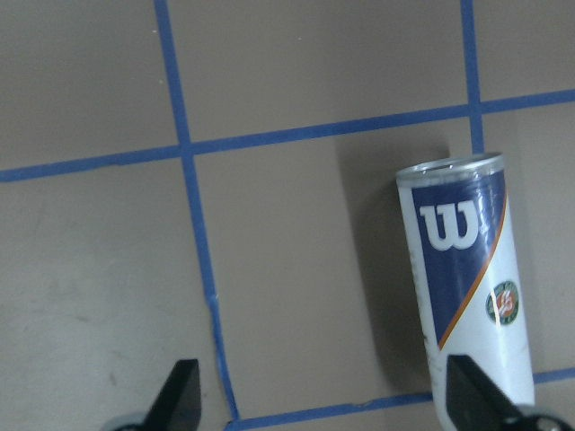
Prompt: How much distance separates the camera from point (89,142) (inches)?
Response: approximately 13.1 in

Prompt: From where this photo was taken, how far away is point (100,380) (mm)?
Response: approximately 356 mm

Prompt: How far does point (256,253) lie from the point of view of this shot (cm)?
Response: approximately 34.8 cm

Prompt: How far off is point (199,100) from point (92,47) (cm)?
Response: approximately 9.1 cm

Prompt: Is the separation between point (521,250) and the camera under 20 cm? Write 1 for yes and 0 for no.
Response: 0

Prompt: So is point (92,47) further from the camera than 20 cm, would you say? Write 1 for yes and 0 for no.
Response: 1

